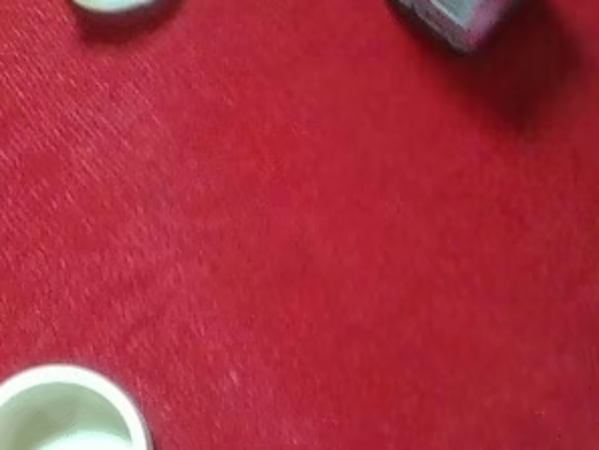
In this picture, how far from the camera is the point at column 25, row 360? Answer: Somewhere near 41.2cm.
What's the camera's distance to the point at column 337, row 249? Answer: I'd say 42.4cm.
What's the z-distance of the point at column 93, row 182 from the camera? Answer: About 42.7cm from the camera.
I want to know how far the point at column 301, row 182 is from the camera. Answer: 42.8cm or so.
Let me know the depth of the point at column 329, row 313. Answer: I'd say 41.9cm.
